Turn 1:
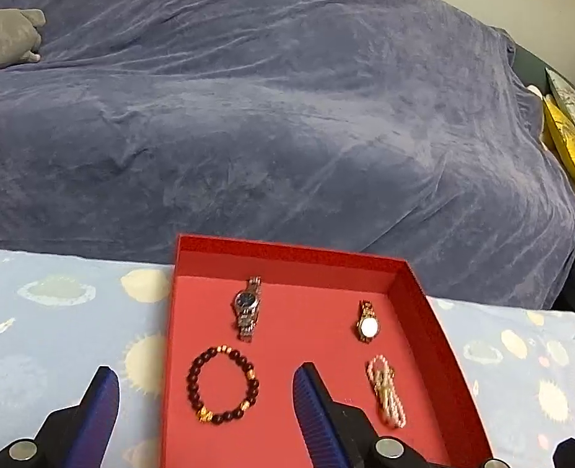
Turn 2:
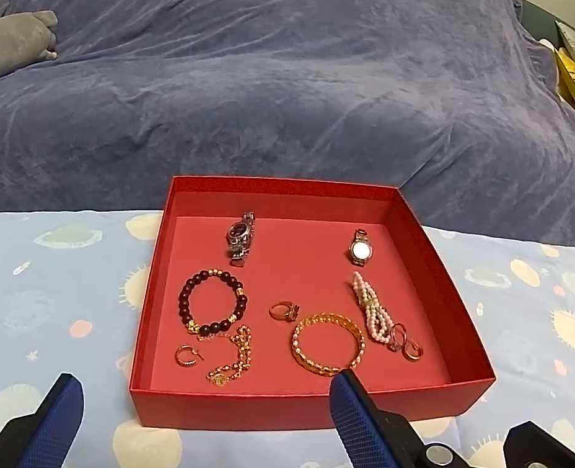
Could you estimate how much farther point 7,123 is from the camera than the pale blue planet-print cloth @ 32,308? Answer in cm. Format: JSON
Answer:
{"result_cm": 41}
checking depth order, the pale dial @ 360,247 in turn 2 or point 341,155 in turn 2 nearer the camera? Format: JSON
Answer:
{"result": "pale dial @ 360,247 in turn 2"}
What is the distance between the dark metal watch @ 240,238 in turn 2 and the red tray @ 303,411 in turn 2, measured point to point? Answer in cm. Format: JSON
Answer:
{"result_cm": 19}
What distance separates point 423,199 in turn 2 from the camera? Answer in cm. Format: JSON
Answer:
{"result_cm": 87}
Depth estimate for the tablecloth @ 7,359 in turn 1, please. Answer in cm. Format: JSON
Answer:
{"result_cm": 23}
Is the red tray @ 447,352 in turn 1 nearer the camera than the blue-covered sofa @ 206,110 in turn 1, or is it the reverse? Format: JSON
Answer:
{"result": "red tray"}
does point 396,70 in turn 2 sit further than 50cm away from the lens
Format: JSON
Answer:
{"result": true}
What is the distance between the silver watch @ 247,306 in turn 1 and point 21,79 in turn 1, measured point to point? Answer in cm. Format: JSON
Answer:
{"result_cm": 84}
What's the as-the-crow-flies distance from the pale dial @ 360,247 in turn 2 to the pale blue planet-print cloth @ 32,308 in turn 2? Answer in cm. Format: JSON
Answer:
{"result_cm": 31}
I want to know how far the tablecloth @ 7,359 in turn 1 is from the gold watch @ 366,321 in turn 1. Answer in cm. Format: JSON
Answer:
{"result_cm": 32}
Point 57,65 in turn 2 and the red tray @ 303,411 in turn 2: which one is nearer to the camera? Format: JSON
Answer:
{"result": "red tray @ 303,411 in turn 2"}
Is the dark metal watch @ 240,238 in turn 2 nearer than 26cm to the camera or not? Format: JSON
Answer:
{"result": false}
